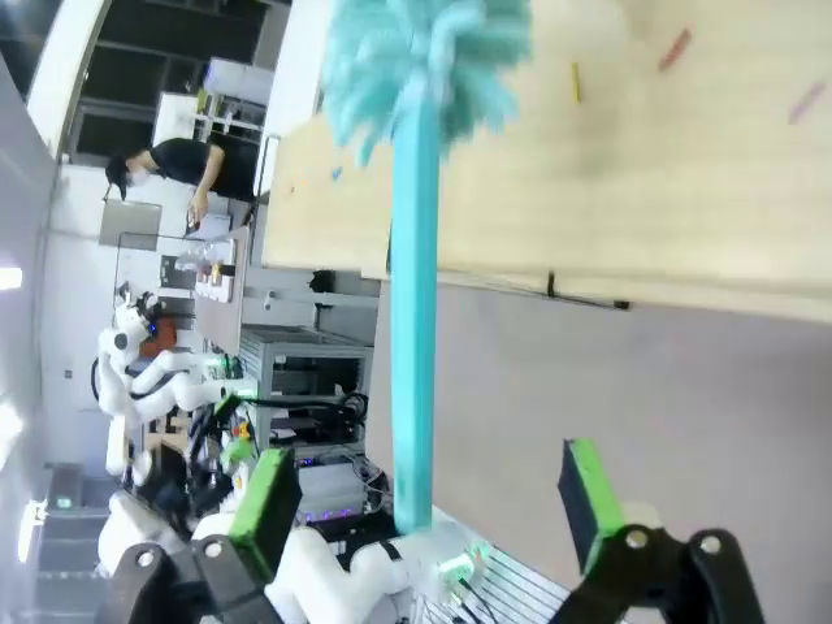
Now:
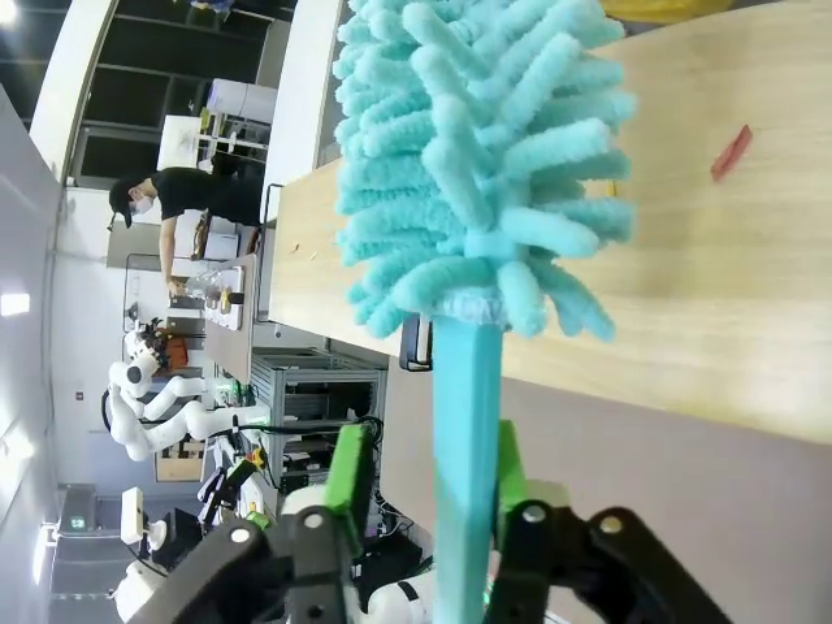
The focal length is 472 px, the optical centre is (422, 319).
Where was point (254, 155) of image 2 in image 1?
[249, 136]
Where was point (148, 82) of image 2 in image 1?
[146, 61]
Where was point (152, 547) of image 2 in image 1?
[136, 481]
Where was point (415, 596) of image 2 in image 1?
[397, 556]
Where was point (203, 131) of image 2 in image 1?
[199, 112]
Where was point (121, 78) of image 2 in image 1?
[119, 57]
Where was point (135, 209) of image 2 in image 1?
[131, 181]
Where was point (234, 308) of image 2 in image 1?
[225, 280]
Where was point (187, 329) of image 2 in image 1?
[177, 309]
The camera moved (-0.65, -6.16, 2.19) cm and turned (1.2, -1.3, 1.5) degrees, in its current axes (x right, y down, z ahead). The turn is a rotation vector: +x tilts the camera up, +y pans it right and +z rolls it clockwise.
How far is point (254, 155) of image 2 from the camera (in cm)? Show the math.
Same point in image 1: (249, 136)
Lens distortion: too large to triangulate
Estimated depth ≈ 470.4 cm
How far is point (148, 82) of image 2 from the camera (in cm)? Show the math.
Same point in image 1: (146, 61)
Lens distortion: too large to triangulate
Estimated depth ≈ 520.2 cm
